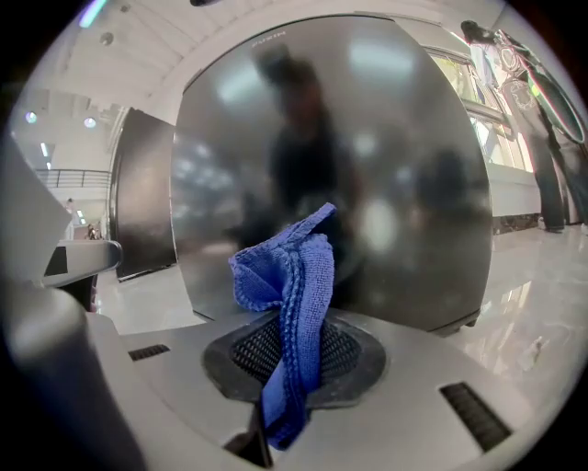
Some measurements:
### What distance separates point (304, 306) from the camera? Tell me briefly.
Around 78 millimeters.

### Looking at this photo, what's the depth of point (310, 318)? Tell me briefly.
Approximately 75 millimeters.

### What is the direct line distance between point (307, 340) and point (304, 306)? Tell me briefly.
I get 22 millimeters.

